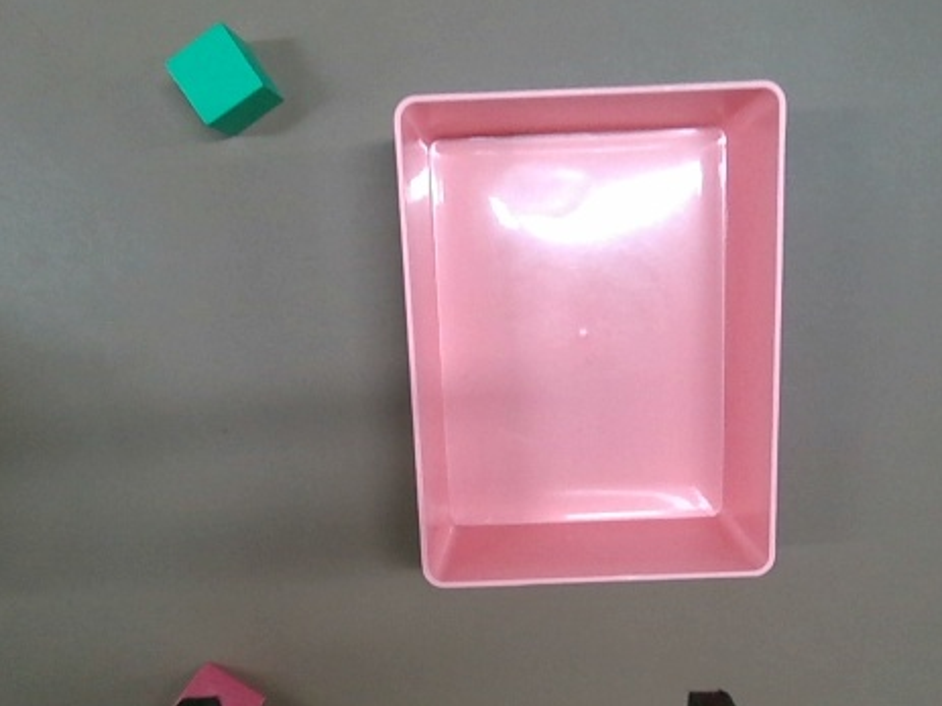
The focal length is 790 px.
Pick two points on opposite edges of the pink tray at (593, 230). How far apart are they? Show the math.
Actual size ~ 32.7 cm
Edge pixels: (588, 89), (609, 579)
Size in the image = sqrt((609 - 588)**2 + (579 - 89)**2) = 490 px
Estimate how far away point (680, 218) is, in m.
0.592
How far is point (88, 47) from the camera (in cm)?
57.1
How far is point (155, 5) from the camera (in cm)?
56.6
